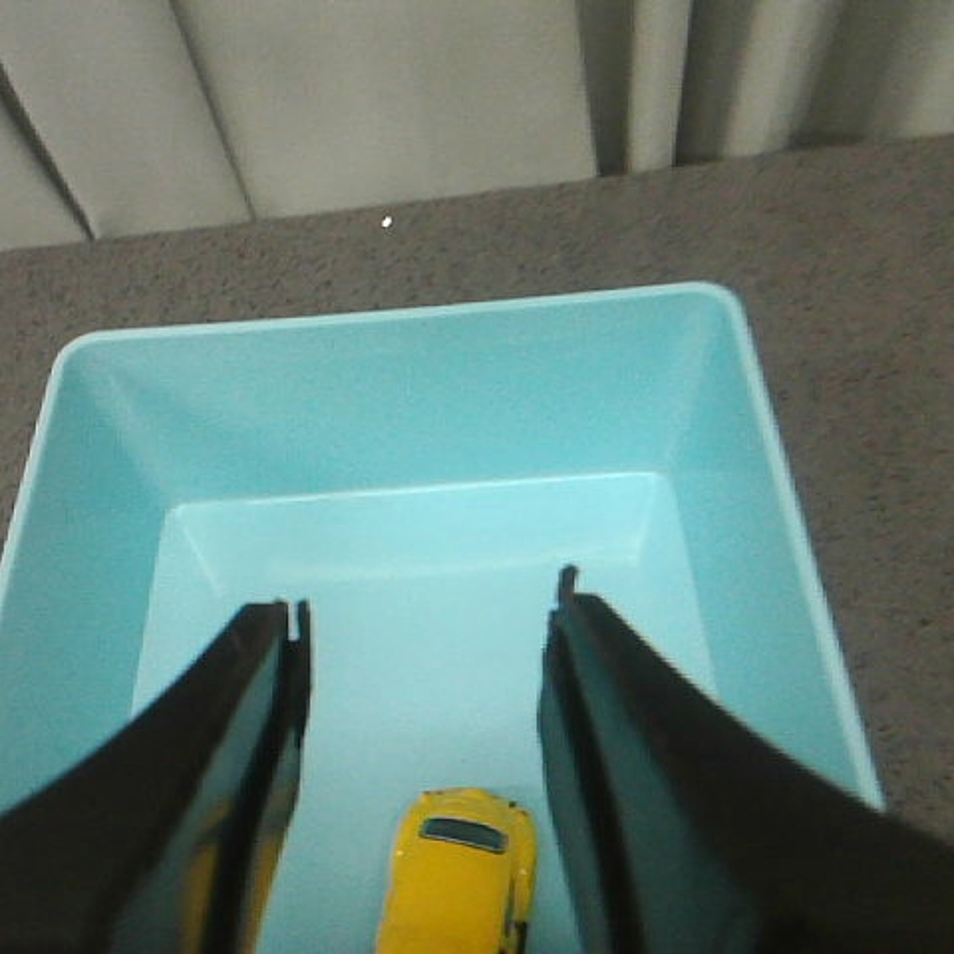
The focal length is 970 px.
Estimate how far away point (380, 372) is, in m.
0.36
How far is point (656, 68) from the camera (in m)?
0.49
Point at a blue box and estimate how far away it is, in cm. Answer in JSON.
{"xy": [402, 472], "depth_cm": 41.5}
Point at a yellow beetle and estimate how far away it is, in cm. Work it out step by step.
Position in the image: (464, 859)
Opposite edges: (392, 865), (533, 886)
Size in the image = √((533 − 392)² + (886 − 865)²) = 143 px
Physical size ≈ 4.6 cm
Distance = focal length × physical size / size in the image = 970 × 4.6 / 143 = 31.2 cm
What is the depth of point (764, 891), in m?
0.06
